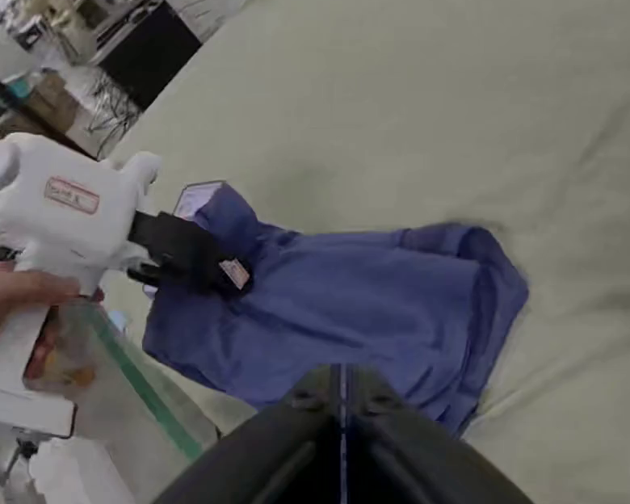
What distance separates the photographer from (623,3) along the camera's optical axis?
39.7 cm

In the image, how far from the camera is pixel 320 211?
0.484 metres

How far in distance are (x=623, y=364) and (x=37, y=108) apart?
2.867 m

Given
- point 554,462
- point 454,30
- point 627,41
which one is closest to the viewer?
point 554,462

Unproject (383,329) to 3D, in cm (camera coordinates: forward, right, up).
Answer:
(34.2, 5.1, -5.9)

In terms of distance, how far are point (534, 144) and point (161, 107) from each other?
69.3 cm

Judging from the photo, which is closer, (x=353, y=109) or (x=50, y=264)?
(x=50, y=264)

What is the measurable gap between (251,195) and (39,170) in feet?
1.005

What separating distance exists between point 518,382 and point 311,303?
0.171 metres

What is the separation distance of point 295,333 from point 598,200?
0.895 feet

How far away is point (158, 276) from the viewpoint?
348 millimetres

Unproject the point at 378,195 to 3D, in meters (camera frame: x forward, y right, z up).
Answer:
(0.454, 0.063, 0.056)

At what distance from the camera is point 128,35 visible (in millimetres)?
1548

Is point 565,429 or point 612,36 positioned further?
point 612,36

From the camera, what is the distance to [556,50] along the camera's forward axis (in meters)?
0.421

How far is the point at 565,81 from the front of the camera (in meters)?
0.397

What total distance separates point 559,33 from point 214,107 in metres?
0.530

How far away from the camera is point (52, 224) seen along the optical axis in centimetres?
26.6

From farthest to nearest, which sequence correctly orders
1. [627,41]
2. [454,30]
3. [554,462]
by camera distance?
[454,30] → [627,41] → [554,462]

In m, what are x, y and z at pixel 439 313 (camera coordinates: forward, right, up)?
(0.331, 0.091, -0.047)

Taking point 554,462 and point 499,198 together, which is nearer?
point 554,462

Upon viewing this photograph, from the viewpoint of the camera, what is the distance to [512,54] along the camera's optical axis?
0.450m

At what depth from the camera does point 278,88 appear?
65.1cm
